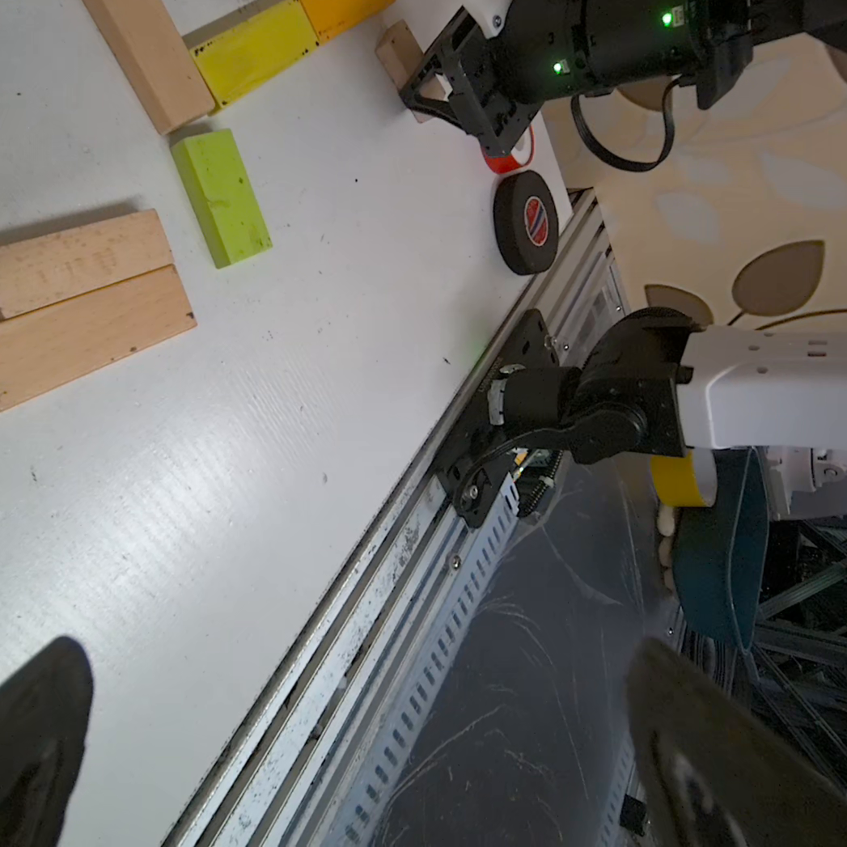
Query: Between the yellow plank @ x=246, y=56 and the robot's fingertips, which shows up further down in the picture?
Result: the robot's fingertips
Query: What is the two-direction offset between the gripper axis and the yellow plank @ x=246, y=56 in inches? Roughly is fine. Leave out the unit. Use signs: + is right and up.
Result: -2, 4
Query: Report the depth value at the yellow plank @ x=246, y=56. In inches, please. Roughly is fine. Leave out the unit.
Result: 11
